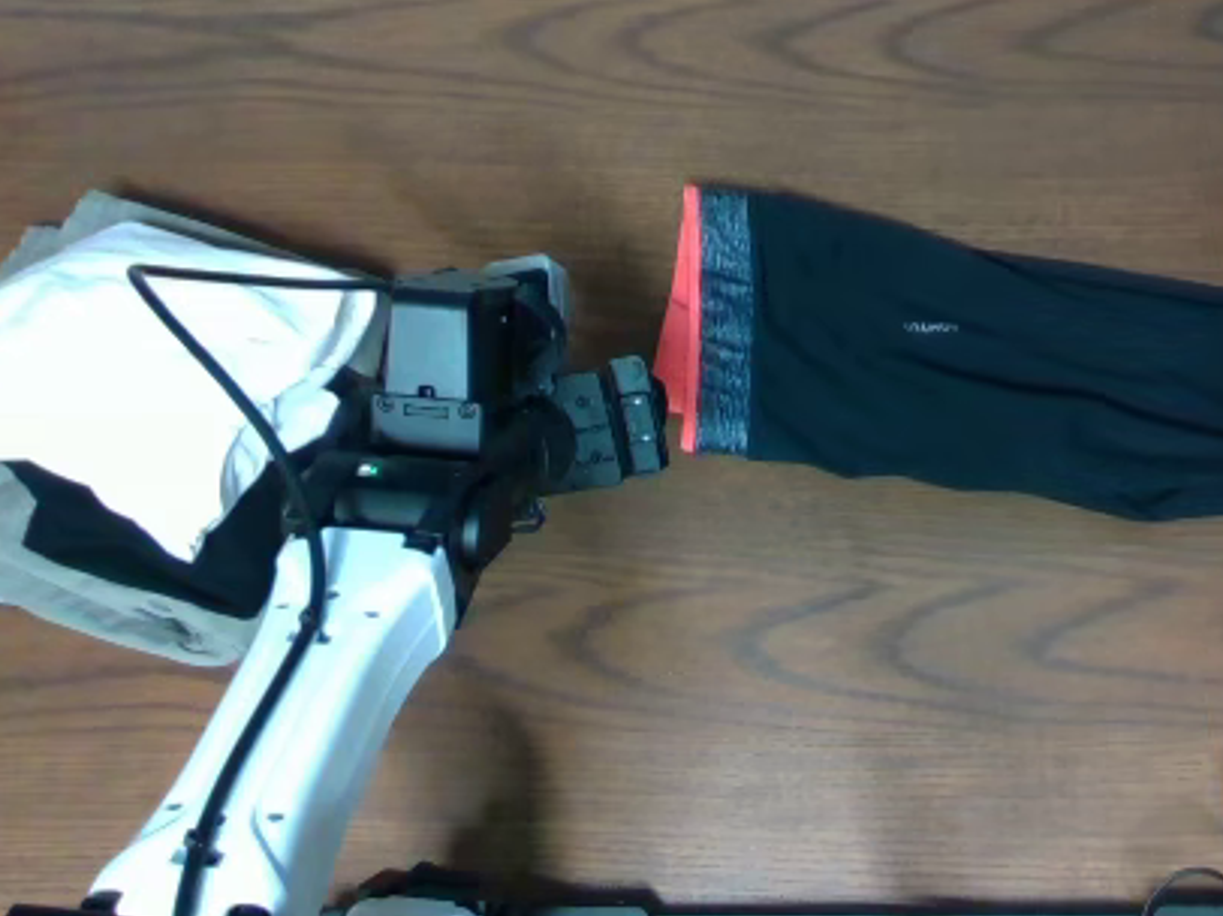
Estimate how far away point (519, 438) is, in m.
0.691
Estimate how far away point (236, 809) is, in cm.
45.5
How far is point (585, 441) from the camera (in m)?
0.745
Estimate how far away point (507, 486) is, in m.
0.631
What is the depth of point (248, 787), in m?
0.462
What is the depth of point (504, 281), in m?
0.651
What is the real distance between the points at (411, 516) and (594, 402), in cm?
18.7
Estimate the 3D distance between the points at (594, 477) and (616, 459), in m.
0.017
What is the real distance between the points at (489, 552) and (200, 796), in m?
0.178
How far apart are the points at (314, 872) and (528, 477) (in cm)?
26.0
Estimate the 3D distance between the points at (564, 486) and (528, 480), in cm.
5.6
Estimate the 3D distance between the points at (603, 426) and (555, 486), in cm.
4.6
